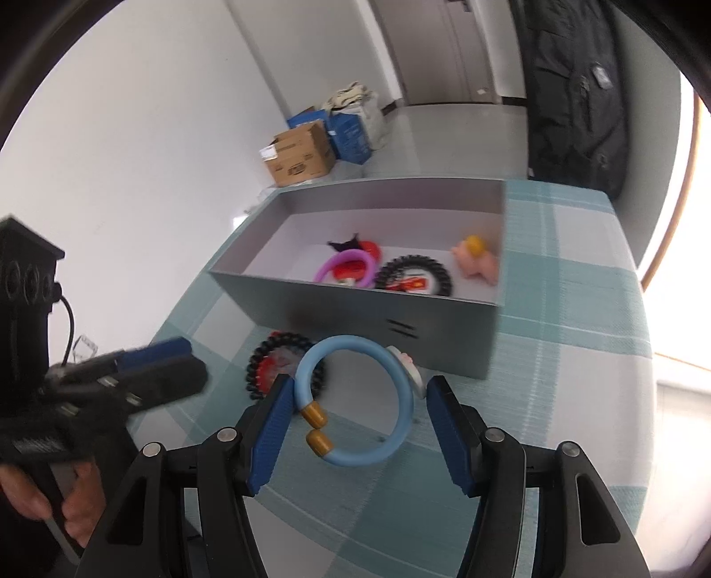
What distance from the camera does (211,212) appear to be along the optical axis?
948 mm

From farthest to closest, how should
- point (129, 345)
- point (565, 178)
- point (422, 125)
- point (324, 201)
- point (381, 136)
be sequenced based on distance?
point (422, 125) → point (381, 136) → point (129, 345) → point (565, 178) → point (324, 201)

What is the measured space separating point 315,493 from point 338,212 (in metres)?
0.194

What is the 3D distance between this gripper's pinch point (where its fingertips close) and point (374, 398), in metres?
0.020

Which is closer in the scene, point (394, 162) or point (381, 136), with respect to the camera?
point (394, 162)

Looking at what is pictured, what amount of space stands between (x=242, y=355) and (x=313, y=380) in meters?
0.076

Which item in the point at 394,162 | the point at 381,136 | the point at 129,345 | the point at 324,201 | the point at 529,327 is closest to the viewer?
the point at 529,327

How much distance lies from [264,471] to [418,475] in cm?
7.6

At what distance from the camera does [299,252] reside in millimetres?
244

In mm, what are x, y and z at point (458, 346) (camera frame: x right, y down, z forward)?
(42, 16, 114)

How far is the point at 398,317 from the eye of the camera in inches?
4.50

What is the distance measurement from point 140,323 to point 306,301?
1.034 meters

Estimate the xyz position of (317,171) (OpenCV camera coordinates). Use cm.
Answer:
(-19.4, -58.4, 105.1)

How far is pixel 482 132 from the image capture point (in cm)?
125.9

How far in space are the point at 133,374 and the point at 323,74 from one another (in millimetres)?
1863

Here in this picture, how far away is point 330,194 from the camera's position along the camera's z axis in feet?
0.642

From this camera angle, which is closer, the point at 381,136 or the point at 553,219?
the point at 553,219

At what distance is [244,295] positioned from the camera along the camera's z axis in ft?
0.563

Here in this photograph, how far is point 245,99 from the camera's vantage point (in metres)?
0.878

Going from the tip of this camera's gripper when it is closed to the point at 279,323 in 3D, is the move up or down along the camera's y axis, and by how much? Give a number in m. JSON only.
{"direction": "up", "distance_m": 0.026}

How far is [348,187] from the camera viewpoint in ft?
0.605

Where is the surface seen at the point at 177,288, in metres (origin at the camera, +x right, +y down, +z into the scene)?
(-0.728, -0.080, 0.902)

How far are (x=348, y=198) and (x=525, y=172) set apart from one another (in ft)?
3.699

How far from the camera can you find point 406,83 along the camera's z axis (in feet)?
5.847

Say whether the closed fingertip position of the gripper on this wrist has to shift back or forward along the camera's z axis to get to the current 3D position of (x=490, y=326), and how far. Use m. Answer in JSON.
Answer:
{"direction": "back", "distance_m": 0.035}

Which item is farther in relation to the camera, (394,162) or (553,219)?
(394,162)

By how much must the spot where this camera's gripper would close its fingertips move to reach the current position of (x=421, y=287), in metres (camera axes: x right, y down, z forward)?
(0.036, -0.050, 0.044)
